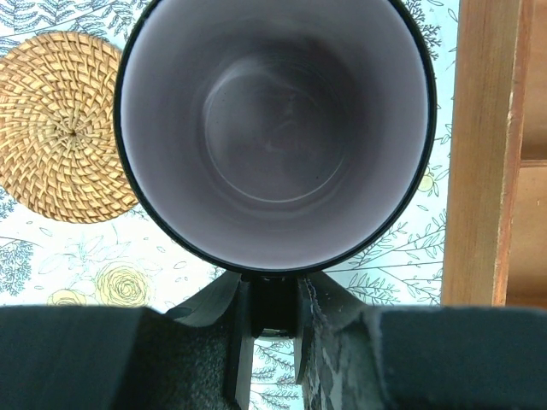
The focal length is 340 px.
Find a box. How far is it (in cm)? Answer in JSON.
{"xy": [483, 154], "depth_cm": 15.5}
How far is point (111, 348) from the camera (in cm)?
3.2
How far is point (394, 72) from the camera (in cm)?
9.2
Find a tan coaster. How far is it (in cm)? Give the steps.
Location: (64, 128)
Endpoints: (50, 32), (72, 223)
Apparent size = sqrt((72 - 50)^2 + (223 - 32)^2) = 192 px
Actual size ≈ 10.6 cm
Depth = focal length * actual size / apparent size = 340 * 10.6 / 192 = 18.8 cm
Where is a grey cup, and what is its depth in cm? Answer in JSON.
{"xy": [273, 145], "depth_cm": 12.5}
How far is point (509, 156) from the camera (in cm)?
13.9
